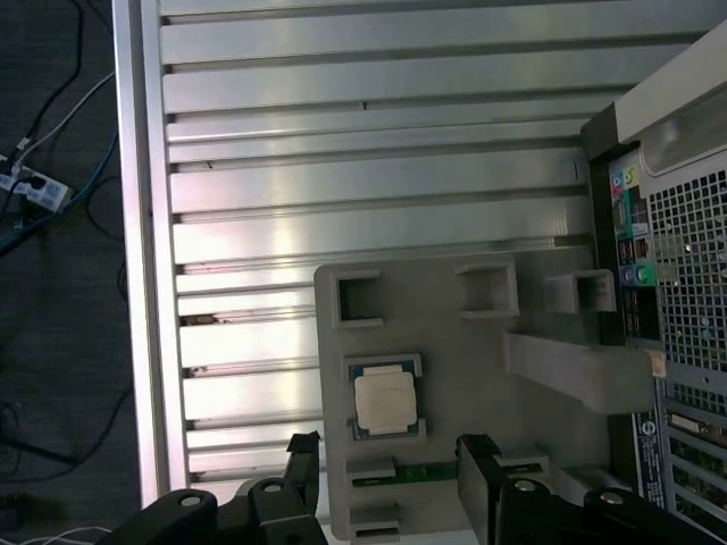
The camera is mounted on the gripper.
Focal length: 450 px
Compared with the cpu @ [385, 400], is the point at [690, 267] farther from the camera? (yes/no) No.
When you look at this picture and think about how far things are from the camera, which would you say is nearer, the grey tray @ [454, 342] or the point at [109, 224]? The grey tray @ [454, 342].
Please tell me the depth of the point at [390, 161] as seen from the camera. 35.3 centimeters.
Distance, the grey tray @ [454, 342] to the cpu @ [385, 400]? 6.9 centimeters.
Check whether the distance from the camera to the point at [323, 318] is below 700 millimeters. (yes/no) Yes.
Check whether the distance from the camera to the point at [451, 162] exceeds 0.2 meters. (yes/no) Yes.
